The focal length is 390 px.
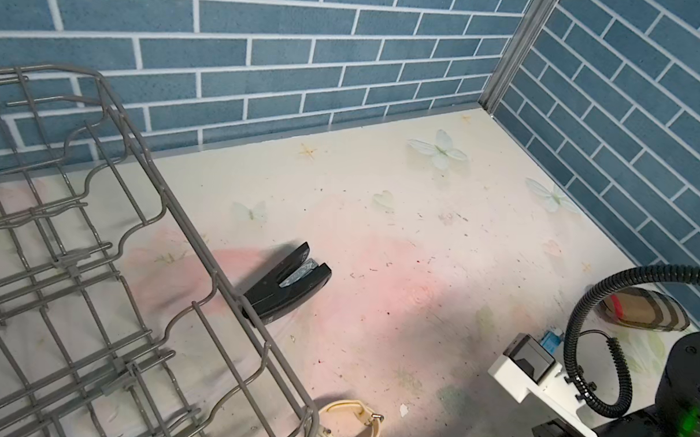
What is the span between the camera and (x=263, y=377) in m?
0.379

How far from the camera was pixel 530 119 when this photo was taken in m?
0.832

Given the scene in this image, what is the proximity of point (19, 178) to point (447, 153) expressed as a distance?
1.864 ft

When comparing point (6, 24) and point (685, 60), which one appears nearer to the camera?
point (6, 24)

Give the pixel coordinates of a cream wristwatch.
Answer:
(348, 428)

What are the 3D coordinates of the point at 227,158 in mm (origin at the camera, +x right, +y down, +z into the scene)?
(-157, -73, 539)

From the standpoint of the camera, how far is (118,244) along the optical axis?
0.416 meters

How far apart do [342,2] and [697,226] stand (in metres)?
0.685

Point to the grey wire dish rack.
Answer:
(48, 245)

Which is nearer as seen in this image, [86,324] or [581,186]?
[86,324]

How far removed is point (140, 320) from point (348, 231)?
244 millimetres

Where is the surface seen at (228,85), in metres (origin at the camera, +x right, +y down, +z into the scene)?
(-0.157, -0.164, 0.545)

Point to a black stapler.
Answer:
[284,287]

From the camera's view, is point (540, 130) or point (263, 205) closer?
point (263, 205)

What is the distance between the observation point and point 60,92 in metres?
0.449

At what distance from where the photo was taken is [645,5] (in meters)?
0.616

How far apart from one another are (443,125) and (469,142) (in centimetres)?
5.8

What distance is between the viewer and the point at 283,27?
0.525 m

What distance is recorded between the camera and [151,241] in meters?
0.438

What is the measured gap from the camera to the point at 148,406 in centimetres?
34.6
